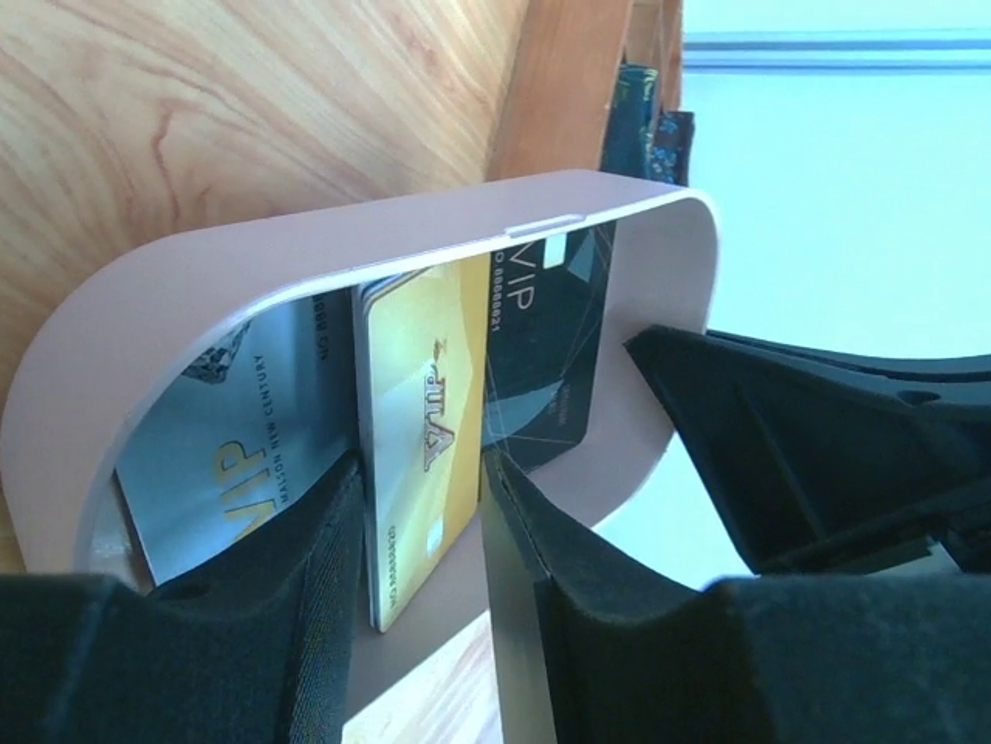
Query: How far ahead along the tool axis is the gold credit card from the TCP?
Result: 1.9 cm.
